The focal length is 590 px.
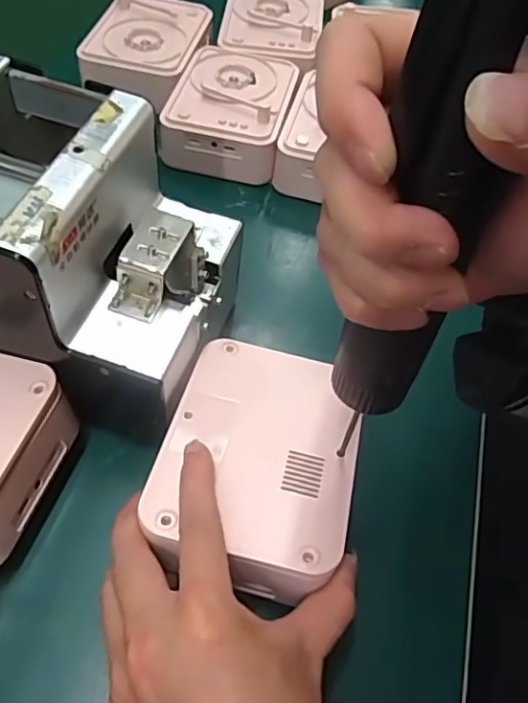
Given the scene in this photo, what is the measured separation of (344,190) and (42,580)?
0.260 meters

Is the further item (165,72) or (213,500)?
(165,72)

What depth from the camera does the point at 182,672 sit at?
8.58 inches

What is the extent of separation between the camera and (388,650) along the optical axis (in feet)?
1.012

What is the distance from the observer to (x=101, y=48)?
51.4 cm

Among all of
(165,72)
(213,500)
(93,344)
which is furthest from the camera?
(165,72)

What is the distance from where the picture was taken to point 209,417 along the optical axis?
1.050ft

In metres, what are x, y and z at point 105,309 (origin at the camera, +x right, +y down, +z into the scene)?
(-0.084, -0.022, 0.313)

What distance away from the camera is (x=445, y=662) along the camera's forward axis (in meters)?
0.307

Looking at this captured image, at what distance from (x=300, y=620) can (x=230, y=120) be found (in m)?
0.371

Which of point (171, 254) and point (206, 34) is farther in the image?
point (206, 34)

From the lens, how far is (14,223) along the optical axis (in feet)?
0.829

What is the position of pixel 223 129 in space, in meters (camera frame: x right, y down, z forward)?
(-0.032, -0.176, 0.468)

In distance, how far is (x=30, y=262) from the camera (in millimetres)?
248

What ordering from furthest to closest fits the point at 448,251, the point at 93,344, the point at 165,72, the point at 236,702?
the point at 165,72
the point at 93,344
the point at 236,702
the point at 448,251

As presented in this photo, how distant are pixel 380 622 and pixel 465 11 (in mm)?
287

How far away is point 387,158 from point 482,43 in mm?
34

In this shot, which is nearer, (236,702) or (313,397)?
(236,702)

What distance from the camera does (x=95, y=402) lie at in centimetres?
35.2

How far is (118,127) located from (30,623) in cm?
25.3

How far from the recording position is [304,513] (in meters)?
0.286

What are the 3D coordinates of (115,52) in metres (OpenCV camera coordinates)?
(-0.130, -0.262, 0.512)

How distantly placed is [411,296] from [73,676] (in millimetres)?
247
